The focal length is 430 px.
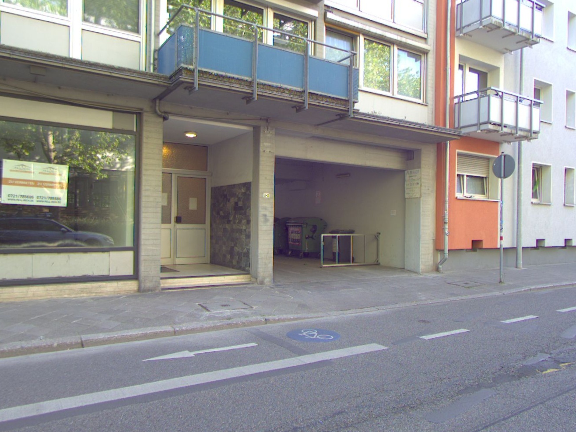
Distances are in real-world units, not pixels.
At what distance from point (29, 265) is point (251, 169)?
15.5 ft

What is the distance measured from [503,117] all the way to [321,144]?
5.31 meters

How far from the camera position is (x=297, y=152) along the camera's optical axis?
10690mm

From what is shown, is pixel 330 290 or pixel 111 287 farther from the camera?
pixel 330 290

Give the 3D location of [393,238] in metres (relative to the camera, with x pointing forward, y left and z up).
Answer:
(13.32, -3.16, -0.66)

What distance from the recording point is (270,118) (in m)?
9.62

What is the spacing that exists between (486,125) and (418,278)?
462 cm

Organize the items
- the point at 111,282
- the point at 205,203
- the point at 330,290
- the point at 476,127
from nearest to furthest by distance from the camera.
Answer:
the point at 111,282 < the point at 330,290 < the point at 205,203 < the point at 476,127

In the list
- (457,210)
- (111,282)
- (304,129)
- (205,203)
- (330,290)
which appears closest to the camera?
(111,282)

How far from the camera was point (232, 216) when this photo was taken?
10335 millimetres

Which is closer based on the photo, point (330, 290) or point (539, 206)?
point (330, 290)

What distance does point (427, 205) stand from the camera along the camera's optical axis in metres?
12.6

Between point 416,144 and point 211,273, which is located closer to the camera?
point 211,273

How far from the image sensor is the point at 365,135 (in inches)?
442

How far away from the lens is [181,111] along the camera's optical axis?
331 inches

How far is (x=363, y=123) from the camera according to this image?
10370 mm

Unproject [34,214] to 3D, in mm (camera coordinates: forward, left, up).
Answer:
(18936, 11596, 70)

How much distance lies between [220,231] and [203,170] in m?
1.72

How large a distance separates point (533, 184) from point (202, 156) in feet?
39.7

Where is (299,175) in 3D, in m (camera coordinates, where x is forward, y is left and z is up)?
(16.50, -0.41, 1.47)

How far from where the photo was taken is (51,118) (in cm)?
715

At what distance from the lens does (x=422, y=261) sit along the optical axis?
12483 millimetres

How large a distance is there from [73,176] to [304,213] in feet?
28.5
